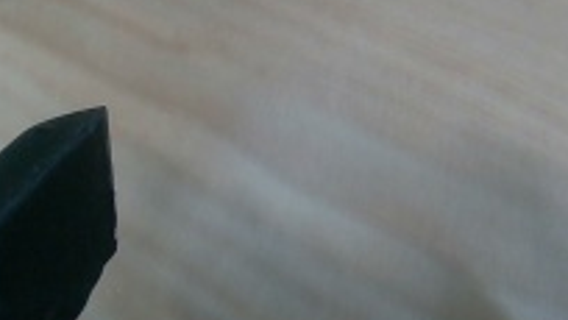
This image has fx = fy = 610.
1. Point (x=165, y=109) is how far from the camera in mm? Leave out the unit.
139
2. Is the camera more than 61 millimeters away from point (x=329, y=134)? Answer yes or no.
yes
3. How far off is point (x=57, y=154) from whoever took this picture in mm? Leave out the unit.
76
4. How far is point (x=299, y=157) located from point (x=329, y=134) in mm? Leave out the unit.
9
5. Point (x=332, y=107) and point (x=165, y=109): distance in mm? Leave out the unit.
38
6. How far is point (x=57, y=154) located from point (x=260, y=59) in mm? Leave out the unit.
77
